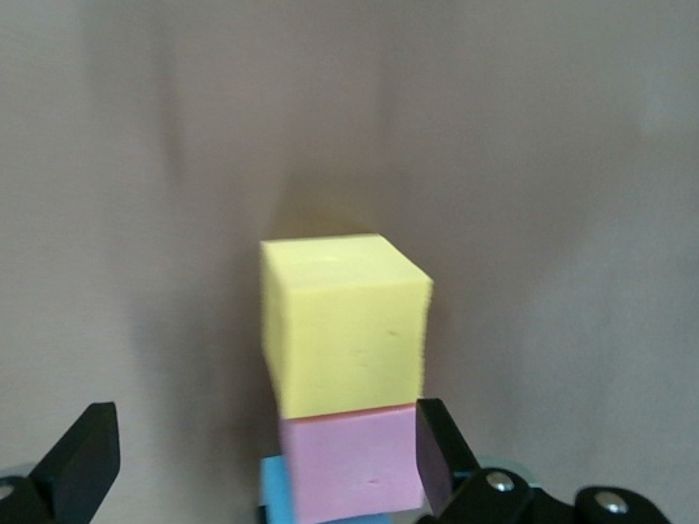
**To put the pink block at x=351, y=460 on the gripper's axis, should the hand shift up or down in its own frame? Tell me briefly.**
Move the gripper down.

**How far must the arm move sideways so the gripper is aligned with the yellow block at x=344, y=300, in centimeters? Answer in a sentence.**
Measured sideways from the fingers, the position of the yellow block at x=344, y=300 is 2.7cm to the right.

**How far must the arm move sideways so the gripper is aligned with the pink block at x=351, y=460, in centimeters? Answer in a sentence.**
Measured sideways from the fingers, the position of the pink block at x=351, y=460 is 3.2cm to the right.

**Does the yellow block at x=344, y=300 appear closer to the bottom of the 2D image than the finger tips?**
No.

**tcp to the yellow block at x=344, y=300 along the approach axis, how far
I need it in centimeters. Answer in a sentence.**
The approach depth from the fingertips to the yellow block at x=344, y=300 is about 2.6cm.

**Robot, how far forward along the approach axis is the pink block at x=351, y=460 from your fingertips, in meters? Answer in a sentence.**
Along where the gripper points, the separation between its tips and the pink block at x=351, y=460 is 0.037m.

